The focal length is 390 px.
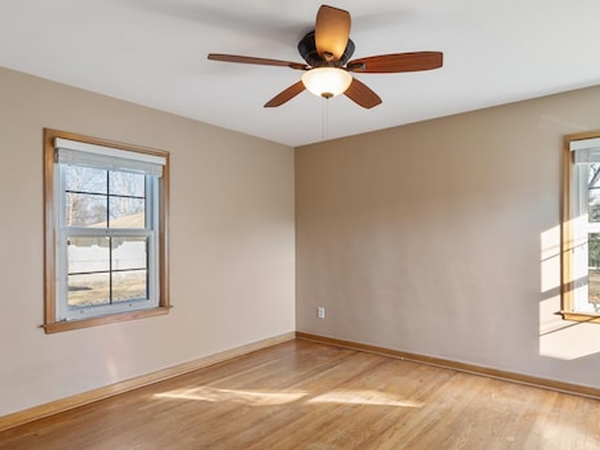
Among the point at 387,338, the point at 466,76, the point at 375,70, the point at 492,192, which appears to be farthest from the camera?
the point at 387,338

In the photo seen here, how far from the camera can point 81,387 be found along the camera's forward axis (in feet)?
10.1

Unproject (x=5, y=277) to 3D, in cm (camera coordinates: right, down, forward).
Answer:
(-196, 36, 280)

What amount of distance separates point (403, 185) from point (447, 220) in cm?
59

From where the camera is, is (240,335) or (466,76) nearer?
(466,76)

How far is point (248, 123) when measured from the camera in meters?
3.99

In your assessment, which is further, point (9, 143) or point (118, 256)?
point (118, 256)

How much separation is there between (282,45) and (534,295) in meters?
2.73

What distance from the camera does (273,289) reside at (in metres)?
4.61

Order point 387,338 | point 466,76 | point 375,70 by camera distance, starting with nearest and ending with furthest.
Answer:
point 375,70 < point 466,76 < point 387,338

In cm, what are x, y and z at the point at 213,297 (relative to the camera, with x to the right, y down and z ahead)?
(-86, 74, 400)

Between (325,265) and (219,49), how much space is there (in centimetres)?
273

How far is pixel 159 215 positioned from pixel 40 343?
1.32 metres

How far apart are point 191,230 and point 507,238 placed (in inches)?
115

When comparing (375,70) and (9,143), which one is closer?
(375,70)

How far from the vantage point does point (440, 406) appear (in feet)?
8.95

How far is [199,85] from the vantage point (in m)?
3.05

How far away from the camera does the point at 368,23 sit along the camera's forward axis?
2105mm

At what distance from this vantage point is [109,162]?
3.29 metres

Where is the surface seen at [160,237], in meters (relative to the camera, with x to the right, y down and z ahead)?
(-1.24, 0.12, 3.64)

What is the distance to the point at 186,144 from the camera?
3.84 metres

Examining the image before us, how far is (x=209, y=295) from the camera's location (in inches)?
156

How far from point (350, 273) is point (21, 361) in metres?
2.94
